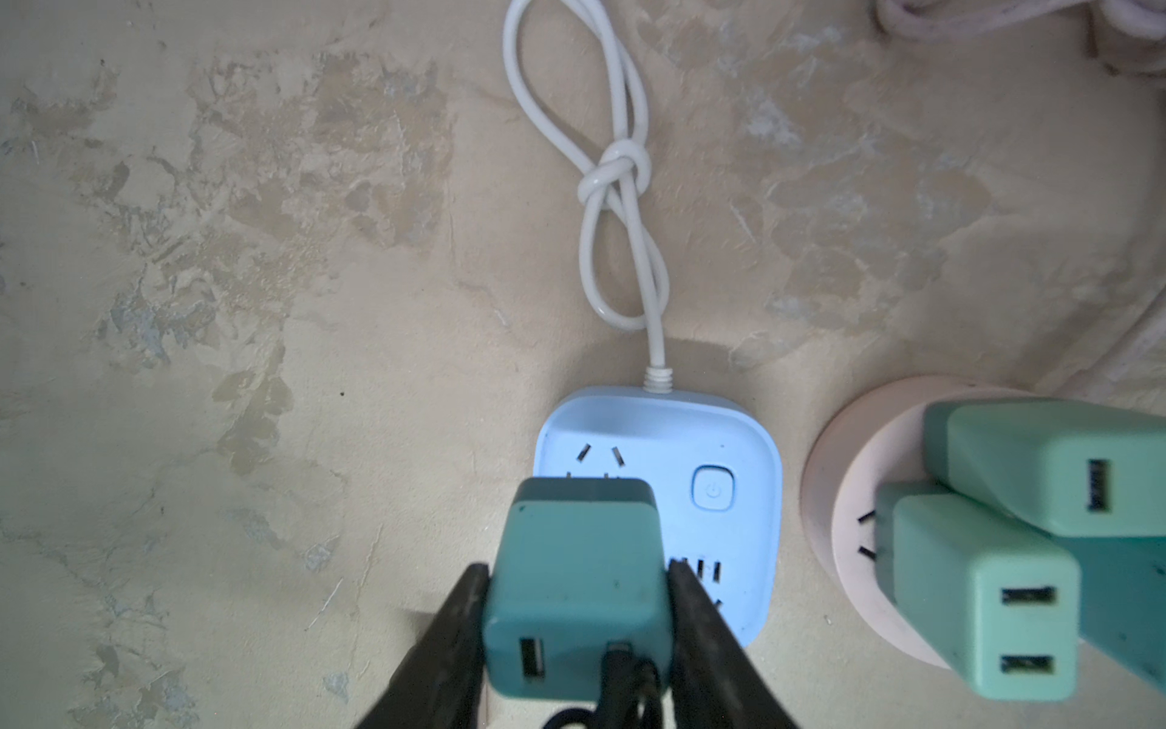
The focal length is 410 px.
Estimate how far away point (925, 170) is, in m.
0.17
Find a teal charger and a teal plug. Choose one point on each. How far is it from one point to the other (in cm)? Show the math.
Teal charger: pixel (577, 598), depth: about 8.4 cm
Teal plug: pixel (1063, 464), depth: about 10.1 cm
Gap across the image: about 12.2 cm
Depth gap = 10.1 - 8.4 = 1.7 cm
Straight-line distance = sqrt(gap across the image^2 + depth gap^2) = sqrt(12.2^2 + 1.7^2) = 12.3 cm
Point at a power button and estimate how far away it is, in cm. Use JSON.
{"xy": [710, 479], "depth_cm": 15.7}
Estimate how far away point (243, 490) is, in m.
0.23
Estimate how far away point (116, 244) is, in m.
0.22
